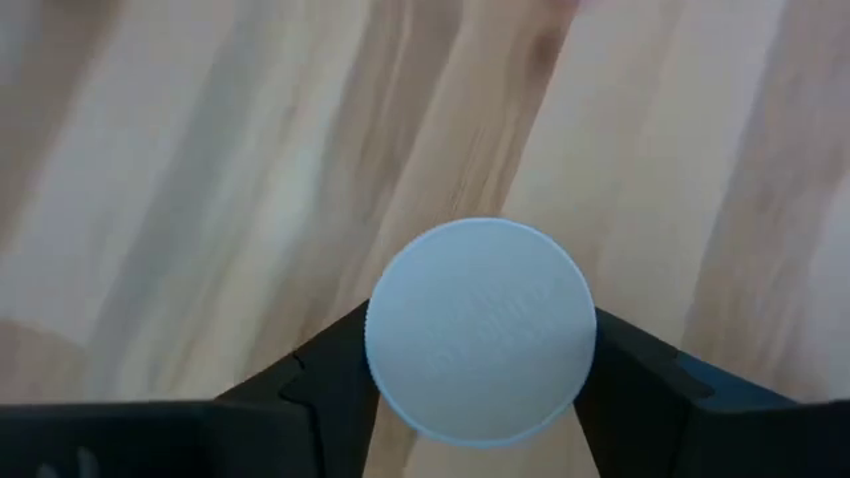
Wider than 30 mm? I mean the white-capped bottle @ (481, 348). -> yes
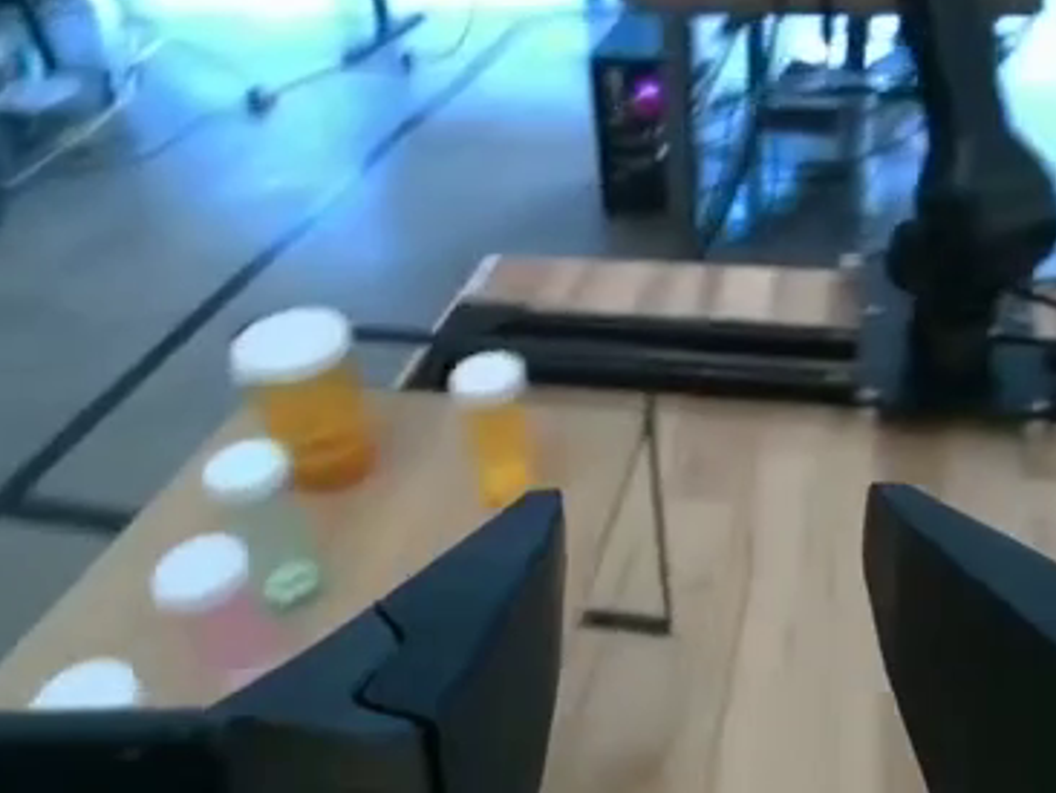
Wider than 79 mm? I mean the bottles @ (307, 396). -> no
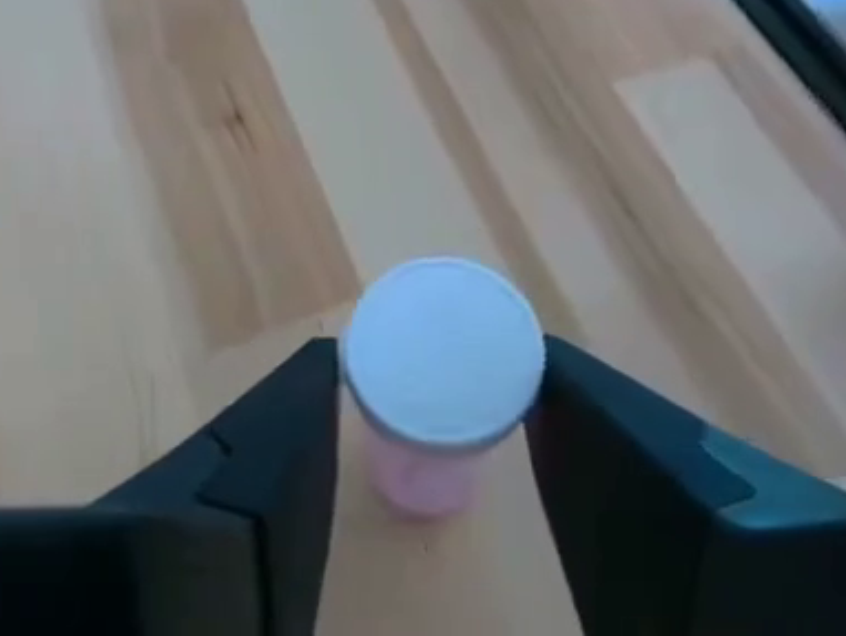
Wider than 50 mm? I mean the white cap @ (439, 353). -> no
